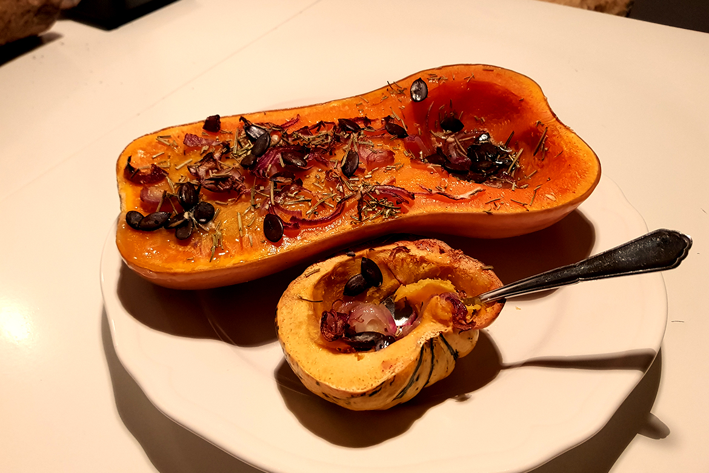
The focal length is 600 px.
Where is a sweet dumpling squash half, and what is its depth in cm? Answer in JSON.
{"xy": [384, 322], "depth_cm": 25.4}
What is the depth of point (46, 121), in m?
0.419
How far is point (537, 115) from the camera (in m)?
0.320
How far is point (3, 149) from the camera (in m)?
0.395
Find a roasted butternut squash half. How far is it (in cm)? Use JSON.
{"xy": [346, 174], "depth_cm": 28.9}
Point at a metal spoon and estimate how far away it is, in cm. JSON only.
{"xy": [606, 265], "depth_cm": 23.5}
